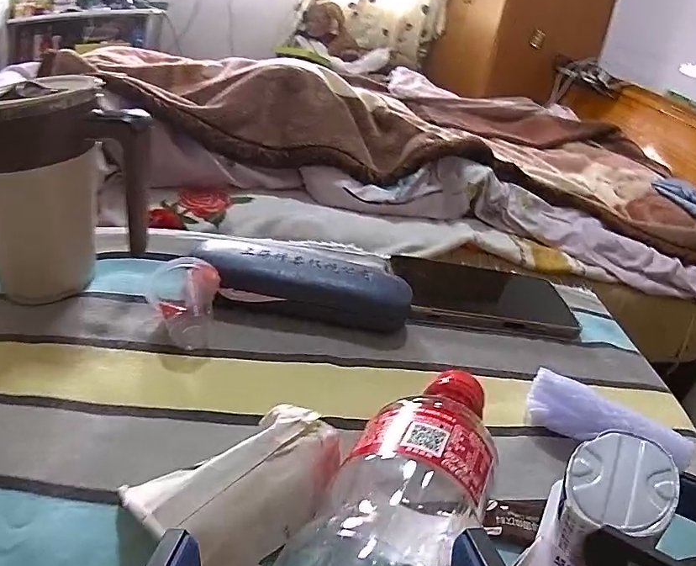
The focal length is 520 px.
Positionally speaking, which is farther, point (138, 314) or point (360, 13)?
point (360, 13)

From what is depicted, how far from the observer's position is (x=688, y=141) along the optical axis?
1.49 meters

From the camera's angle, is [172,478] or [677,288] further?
[677,288]

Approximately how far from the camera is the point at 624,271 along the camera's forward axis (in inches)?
36.07

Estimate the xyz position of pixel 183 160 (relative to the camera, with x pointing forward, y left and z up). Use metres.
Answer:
(0.731, 0.238, 0.191)

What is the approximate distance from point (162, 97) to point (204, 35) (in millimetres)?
2104

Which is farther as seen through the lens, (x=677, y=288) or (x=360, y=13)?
(x=360, y=13)

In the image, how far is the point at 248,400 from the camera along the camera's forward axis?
0.823 ft

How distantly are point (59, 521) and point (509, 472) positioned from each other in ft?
0.71

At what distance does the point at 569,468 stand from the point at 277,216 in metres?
0.64

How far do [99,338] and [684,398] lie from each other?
126.9cm

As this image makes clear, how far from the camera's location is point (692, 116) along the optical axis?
1.48 m

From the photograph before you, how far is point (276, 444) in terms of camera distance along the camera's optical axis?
181 millimetres

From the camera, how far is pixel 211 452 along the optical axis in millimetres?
216

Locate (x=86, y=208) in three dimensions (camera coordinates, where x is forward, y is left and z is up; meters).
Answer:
(0.282, 0.154, 0.052)

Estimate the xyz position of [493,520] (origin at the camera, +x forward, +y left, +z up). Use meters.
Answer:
(0.208, -0.067, -0.104)

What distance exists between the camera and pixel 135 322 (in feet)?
0.94

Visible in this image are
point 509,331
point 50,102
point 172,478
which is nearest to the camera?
point 172,478

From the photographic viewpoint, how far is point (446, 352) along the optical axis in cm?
32.6

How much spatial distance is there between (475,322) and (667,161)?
5.533ft

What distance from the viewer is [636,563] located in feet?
0.42

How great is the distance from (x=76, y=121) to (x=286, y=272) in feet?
0.52

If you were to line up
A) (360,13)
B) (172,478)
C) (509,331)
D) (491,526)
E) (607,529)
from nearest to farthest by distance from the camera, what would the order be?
1. (607,529)
2. (172,478)
3. (491,526)
4. (509,331)
5. (360,13)
